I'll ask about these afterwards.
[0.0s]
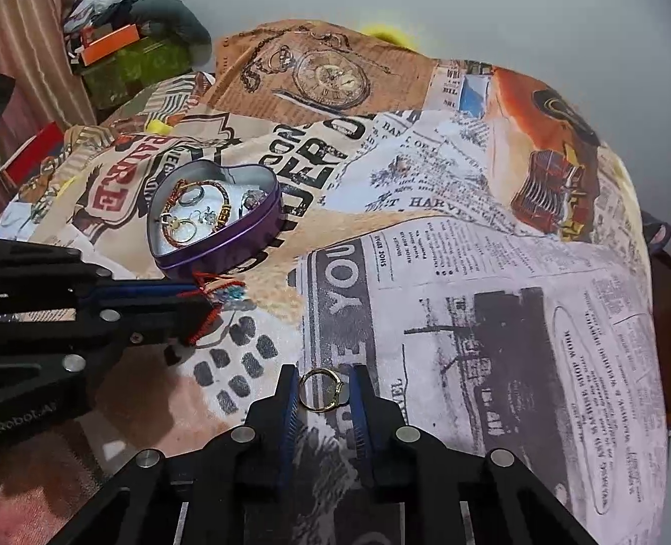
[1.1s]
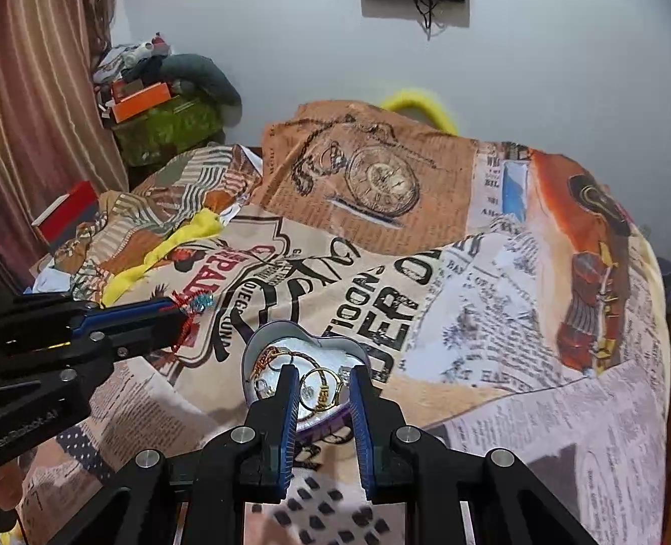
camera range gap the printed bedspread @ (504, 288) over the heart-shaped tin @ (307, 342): 56 mm
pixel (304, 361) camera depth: 236 mm
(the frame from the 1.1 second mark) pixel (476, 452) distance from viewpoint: 160 mm
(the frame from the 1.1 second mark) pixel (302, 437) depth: 194 mm
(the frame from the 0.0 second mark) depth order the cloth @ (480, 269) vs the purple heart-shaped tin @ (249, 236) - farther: the purple heart-shaped tin
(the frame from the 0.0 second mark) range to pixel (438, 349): 134 mm
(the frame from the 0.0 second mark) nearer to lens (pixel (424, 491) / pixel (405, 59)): pixel (424, 491)
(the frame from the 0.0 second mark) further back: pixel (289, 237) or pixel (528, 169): pixel (528, 169)
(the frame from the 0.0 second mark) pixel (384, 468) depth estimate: 65 mm
